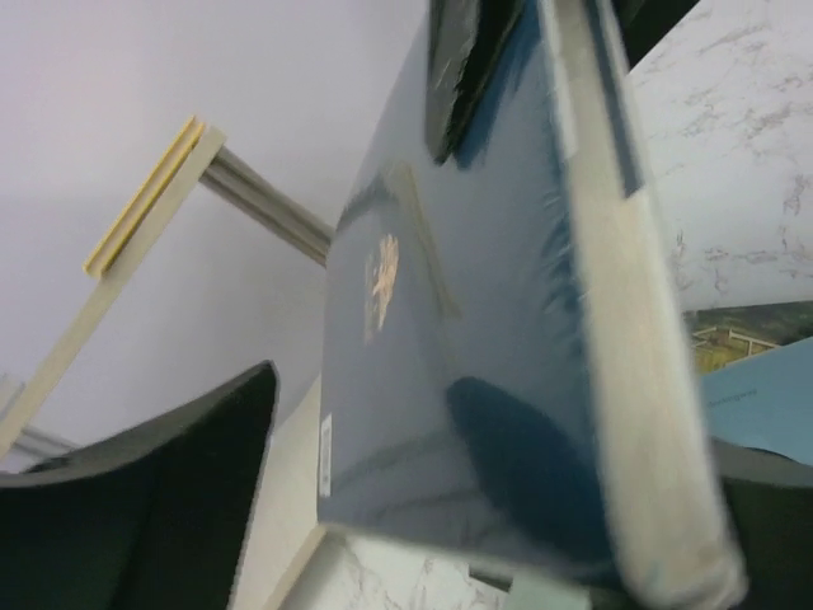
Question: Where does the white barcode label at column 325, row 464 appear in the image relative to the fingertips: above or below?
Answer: The white barcode label at column 325, row 464 appears below the fingertips in the image.

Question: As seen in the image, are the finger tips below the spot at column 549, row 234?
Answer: Yes.

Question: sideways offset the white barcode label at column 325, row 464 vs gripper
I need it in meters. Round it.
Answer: 0.04 m left to line up with the white barcode label at column 325, row 464.

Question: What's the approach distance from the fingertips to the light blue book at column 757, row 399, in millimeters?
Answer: Estimated 50 mm.

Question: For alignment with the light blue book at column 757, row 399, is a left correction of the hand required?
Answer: No

